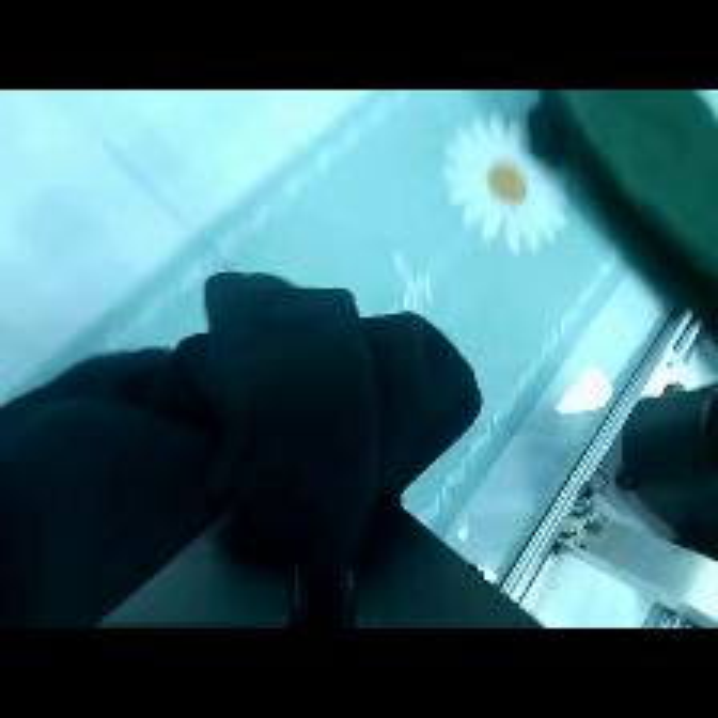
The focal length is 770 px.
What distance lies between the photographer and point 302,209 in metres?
0.530

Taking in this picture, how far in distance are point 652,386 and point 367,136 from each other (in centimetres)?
30.6

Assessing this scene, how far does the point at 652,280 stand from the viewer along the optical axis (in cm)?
65.9

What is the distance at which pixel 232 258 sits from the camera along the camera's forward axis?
49.8cm

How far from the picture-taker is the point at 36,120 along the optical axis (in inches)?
18.08

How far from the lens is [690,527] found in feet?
1.845

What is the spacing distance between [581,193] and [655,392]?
17.5 cm

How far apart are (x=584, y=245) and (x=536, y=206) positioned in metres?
0.053

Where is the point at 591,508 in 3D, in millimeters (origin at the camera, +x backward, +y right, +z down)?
(-569, 190, 101)

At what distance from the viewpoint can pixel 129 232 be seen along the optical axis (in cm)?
47.3

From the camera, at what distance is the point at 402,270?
21.72 inches

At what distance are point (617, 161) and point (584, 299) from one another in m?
0.125

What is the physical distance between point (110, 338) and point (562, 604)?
35.8 cm

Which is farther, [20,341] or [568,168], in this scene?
[568,168]

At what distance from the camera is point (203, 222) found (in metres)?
0.496

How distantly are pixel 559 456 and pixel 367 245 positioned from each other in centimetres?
21.2

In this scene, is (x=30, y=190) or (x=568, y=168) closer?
(x=30, y=190)

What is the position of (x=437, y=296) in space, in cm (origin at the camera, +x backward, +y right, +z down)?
(-55.9, 7.5, -5.4)

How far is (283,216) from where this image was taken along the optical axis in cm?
52.3

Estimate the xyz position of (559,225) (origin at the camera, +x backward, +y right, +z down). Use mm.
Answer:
(-625, 182, -118)
